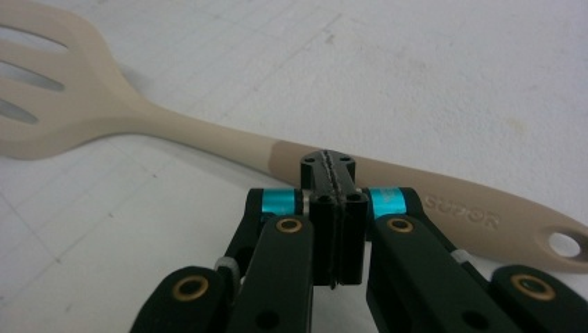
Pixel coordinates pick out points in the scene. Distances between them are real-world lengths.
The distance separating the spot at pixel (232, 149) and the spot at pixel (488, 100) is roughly 13.6cm.
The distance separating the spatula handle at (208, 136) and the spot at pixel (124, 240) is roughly 5.7cm.
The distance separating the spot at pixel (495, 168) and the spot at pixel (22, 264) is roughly 20.2cm.
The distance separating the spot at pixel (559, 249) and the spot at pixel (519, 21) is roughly 16.8cm.
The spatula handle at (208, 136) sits 14.3cm from the camera.
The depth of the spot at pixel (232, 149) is 13.9cm.
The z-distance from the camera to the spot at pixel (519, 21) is 19.9cm.
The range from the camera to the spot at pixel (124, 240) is 12.3cm.
